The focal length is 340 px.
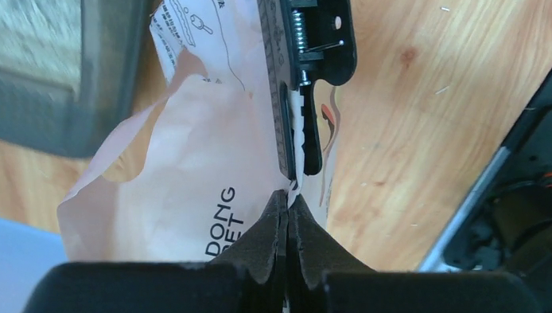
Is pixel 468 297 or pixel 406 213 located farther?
pixel 406 213

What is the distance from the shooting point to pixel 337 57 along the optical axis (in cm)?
10.9

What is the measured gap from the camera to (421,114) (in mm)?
314

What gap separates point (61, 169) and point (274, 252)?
1.369 ft

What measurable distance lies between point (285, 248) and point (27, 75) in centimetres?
29.0

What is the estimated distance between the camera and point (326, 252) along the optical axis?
0.088 metres

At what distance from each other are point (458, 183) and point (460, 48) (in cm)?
13.6

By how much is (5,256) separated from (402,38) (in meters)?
0.555

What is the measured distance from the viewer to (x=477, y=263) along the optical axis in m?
0.375

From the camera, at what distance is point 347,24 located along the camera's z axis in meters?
0.102

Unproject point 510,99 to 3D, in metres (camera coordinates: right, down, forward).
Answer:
(0.208, -0.050, 0.294)

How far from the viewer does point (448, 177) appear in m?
0.340

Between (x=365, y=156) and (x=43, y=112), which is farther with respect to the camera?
(x=365, y=156)

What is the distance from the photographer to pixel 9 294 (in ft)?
1.432

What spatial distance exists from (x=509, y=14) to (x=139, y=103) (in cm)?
34.4

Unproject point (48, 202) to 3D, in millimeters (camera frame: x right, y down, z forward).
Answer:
(-290, 59, 450)

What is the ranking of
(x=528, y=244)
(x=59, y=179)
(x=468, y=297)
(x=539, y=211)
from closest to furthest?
(x=468, y=297) → (x=528, y=244) → (x=539, y=211) → (x=59, y=179)

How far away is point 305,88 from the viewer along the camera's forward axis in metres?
0.118

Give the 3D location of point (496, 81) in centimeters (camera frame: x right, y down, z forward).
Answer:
(19.2, -6.5, 28.9)

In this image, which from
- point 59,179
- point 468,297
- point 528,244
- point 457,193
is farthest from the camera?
point 59,179

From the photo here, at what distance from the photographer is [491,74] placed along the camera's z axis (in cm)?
28.7

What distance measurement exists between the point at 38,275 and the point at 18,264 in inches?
1.25
